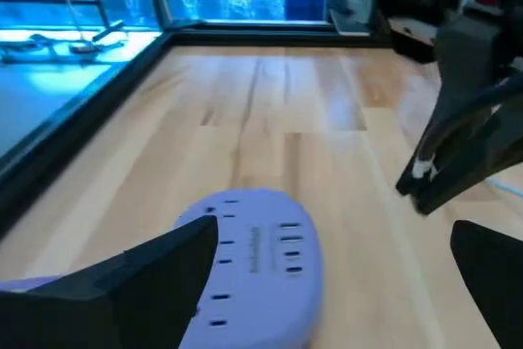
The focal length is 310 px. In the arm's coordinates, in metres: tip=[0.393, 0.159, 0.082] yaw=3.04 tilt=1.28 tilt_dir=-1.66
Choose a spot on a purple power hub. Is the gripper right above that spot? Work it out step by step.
Purple power hub: at (261, 301)
Spot straight below the gripper: below the image
Offset right in the image ≈ -0.036 m
Offset up in the image ≈ 0.011 m
Image right, in the arm's axes = (cos(yaw), sin(yaw)) = (cos(3.04), sin(3.04)) = (-0.995, 0.101)
Image up, in the arm's axes = (-sin(yaw), cos(yaw)) = (-0.101, -0.995)
Move = offset right × image right + offset up × image up = -0.036 × (-0.995, 0.101) + 0.011 × (-0.101, -0.995) = (0.035, -0.015) m
Target = tip + move = (0.393, 0.159) + (0.035, -0.015) = (0.428, 0.144) m
Distance to move = √(0.035² + (-0.015)²) = 0.038 m
Lined up (within 0.02 m)? 0.038 ≥ 0.02, so no
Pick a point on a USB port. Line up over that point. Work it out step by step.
USB port: at (289, 238)
Spot straight below the gripper: below the image
Offset right in the image ≈ -0.024 m
Offset up in the image ≈ 0.051 m
Image right, in the arm's axes = (cos(yaw), sin(yaw)) = (cos(3.04), sin(3.04)) = (-0.995, 0.101)
Image up, in the arm's axes = (-sin(yaw), cos(yaw)) = (-0.101, -0.995)
Move = offset right × image right + offset up × image up = -0.024 × (-0.995, 0.101) + 0.051 × (-0.101, -0.995) = (0.019, -0.053) m
Target = tip + move = (0.393, 0.159) + (0.019, -0.053) = (0.412, 0.106) m
Distance to move = √(0.019² + (-0.053)²) = 0.056 m
Lined up before moving (within 0.02 m)? 0.056 ≥ 0.02, so no
